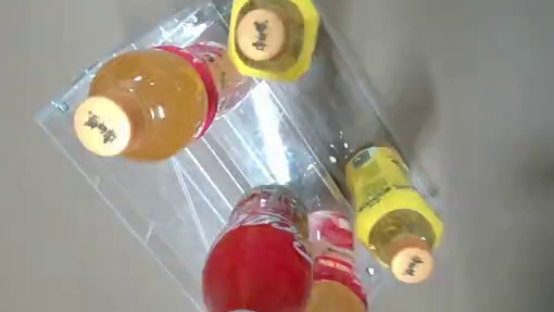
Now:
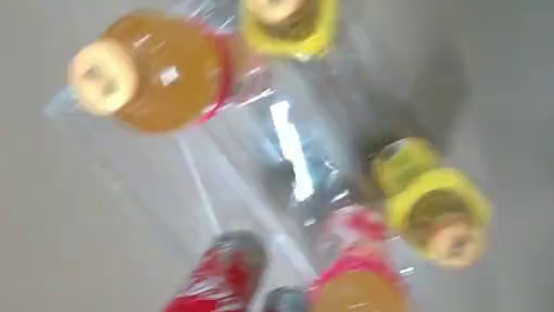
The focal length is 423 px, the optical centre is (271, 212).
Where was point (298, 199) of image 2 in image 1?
hidden
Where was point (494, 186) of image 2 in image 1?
[458, 194]
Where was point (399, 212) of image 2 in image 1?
[365, 226]
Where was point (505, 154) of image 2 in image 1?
[469, 166]
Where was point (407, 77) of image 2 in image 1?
[382, 91]
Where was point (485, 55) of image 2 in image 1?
[454, 75]
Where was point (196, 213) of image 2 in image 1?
[178, 209]
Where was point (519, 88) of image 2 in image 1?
[484, 106]
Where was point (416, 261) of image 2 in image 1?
hidden
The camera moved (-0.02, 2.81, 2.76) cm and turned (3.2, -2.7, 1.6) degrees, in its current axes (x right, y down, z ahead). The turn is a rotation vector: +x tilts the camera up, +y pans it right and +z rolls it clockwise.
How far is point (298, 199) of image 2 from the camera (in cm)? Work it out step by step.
Match in image 1: hidden, so can't triangulate
Estimated depth ≈ 49.4 cm
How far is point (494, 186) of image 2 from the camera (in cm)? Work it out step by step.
Match in image 1: (458, 194)
Lens distortion: small
Without the rotation = (458, 194) rotated by (-3.2, 2.7, -1.6) degrees = (482, 212)
Shift in y = 212 − 186 = 26 px
Pixels from centre = 212 − 212 = 0 px
Depth = (focal length × move down − pixels from centre × move ahead) ÷ shift = (423 × 2.81 − 0 × 2.76) ÷ 26 = (1188.63 − 0) ÷ 26 = 1188.63 ÷ 26 = 45.7 cm
